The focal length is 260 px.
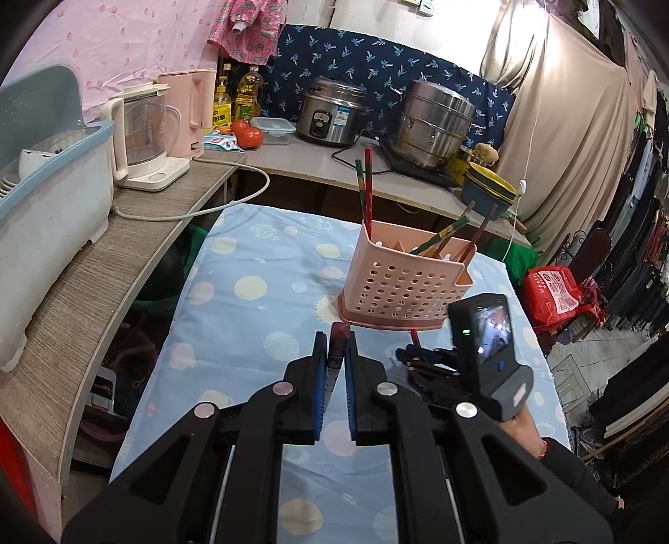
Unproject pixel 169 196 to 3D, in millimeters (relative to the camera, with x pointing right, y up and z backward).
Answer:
(-328, 149, -417)

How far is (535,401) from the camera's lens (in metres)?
0.324

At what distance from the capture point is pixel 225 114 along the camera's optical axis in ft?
2.322

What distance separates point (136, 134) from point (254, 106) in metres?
0.624

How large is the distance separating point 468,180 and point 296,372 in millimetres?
946

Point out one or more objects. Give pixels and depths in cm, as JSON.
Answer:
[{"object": "pale blue dotted tablecloth", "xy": [251, 318], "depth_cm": 35.1}, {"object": "dark maroon chopstick", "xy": [337, 352], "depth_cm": 11.3}, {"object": "pink perforated plastic utensil caddy", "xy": [404, 285], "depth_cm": 33.0}]

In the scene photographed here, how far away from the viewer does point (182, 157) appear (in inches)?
20.46

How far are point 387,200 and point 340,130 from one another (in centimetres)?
33.5

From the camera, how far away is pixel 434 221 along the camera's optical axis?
0.896m

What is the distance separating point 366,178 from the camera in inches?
11.58

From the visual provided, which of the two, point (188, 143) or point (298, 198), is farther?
point (298, 198)

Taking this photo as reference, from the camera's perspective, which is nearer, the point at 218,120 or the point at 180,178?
the point at 180,178

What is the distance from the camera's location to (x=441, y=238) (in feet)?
0.870

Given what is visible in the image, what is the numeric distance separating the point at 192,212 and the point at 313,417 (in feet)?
1.463

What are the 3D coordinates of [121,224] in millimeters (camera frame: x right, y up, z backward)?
(-375, 82, -330)

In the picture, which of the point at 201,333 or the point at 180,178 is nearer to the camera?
the point at 201,333

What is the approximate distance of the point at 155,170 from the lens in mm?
427

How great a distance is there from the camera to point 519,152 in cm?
91.5
